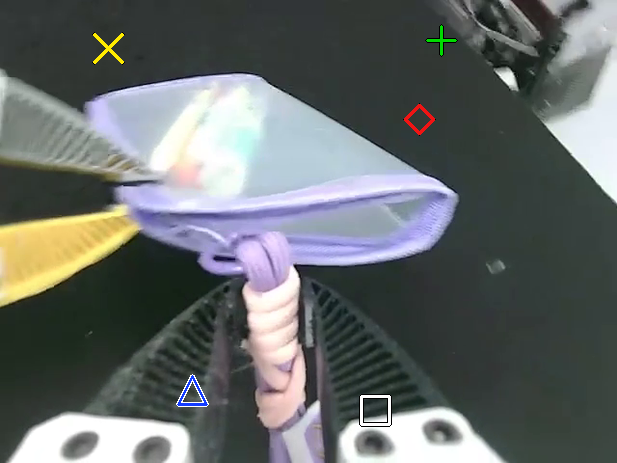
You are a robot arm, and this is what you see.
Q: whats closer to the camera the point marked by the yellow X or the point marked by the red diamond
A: The point marked by the yellow X
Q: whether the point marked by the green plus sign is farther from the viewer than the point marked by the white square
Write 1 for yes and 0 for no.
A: 1
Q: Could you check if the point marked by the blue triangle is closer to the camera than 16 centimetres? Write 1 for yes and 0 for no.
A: 1
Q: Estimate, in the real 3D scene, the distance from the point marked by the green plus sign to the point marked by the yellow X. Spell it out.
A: Thirty centimetres
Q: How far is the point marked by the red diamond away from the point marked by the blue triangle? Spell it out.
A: Thirty-six centimetres
